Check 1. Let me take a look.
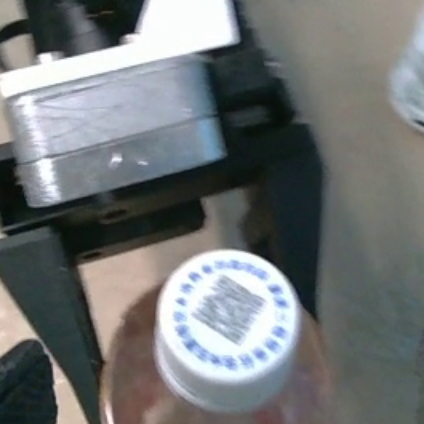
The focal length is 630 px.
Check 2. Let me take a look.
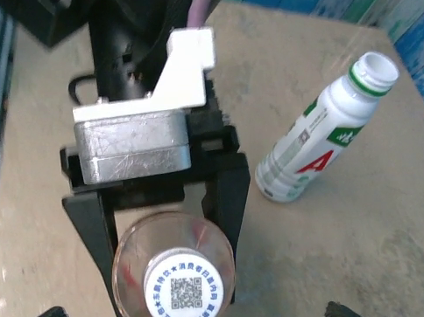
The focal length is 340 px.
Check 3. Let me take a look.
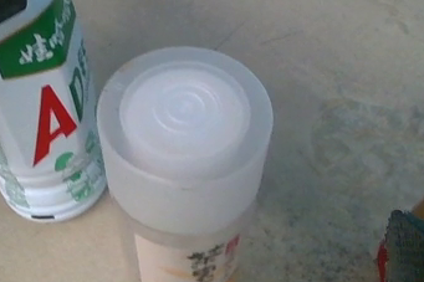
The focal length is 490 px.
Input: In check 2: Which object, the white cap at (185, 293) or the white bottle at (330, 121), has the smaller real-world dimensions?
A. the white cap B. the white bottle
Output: A
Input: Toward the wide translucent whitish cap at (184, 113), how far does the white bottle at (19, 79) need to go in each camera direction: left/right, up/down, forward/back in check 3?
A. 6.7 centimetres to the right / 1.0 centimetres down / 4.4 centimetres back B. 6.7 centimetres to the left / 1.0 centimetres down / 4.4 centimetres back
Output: A
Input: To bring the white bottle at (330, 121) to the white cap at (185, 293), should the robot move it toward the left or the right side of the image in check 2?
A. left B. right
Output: A
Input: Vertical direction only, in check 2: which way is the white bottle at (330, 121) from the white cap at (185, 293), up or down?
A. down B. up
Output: B
